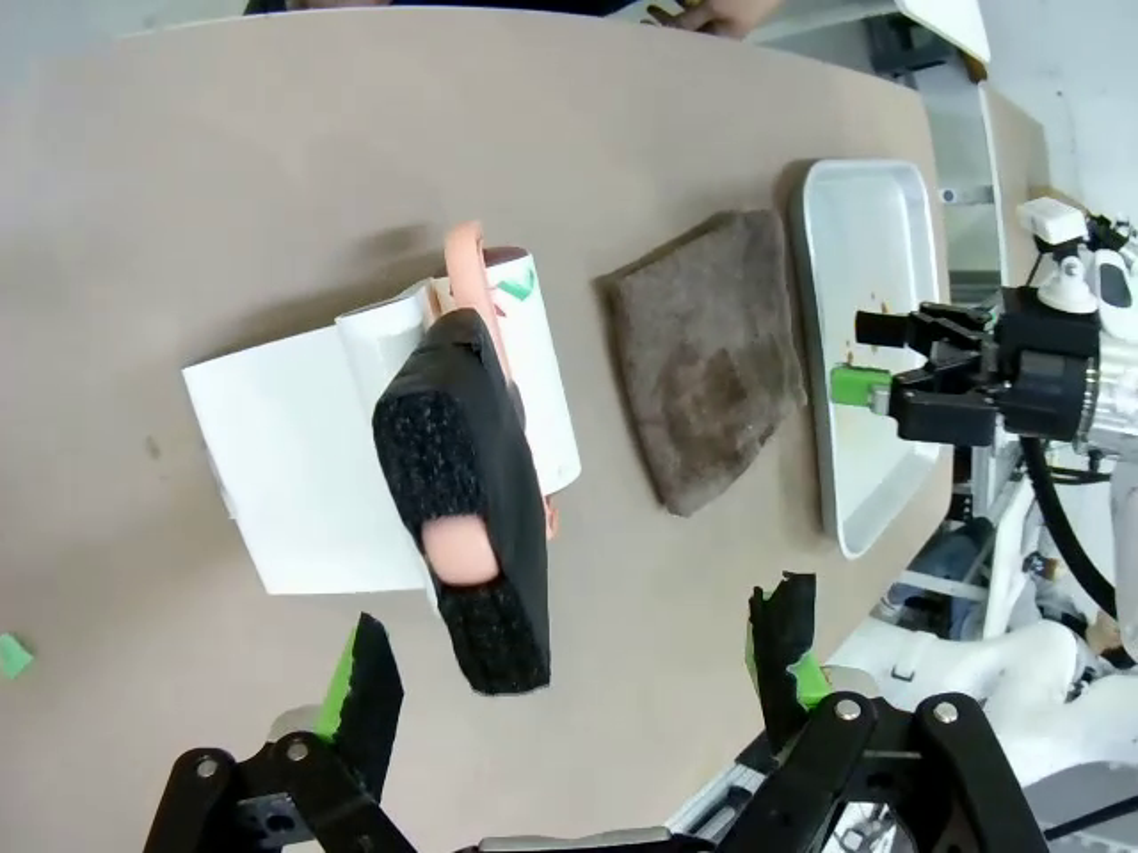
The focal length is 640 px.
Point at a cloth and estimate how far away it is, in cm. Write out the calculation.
Pixel: (701, 310)
Edge pixels: (691, 234), (726, 488)
Size in pixels = sqrt((726 - 691)**2 + (488 - 234)**2) = 256 px
Actual size ~ 16.5 cm
Depth = focal length * actual size / size in pixels = 640 * 16.5 / 256 = 41.2 cm
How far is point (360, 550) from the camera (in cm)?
23.0
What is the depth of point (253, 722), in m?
0.253
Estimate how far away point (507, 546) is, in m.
0.146
